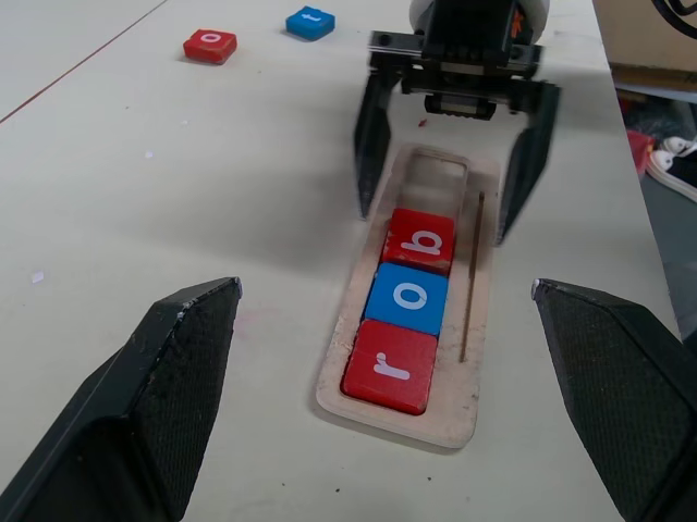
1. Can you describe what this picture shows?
Red and blue letter blocks sit in a pale wooden tray on a white table, with two more blocks lying farther back and black robot grippers around the tray.
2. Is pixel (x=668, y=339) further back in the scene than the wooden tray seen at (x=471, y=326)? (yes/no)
No
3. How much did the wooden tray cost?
I can't tell the tray's price from the photo.
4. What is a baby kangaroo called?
A joey
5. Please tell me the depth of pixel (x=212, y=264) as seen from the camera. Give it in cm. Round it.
20 centimetres
